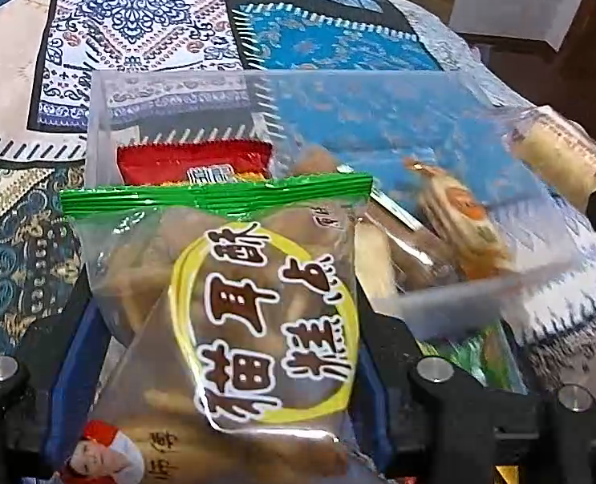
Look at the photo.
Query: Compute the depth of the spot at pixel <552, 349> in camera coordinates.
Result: 28.5 cm.
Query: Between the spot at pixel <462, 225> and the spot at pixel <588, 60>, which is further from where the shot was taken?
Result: The spot at pixel <588, 60>.
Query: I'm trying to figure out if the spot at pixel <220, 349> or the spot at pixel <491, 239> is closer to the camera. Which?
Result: The spot at pixel <220, 349>.
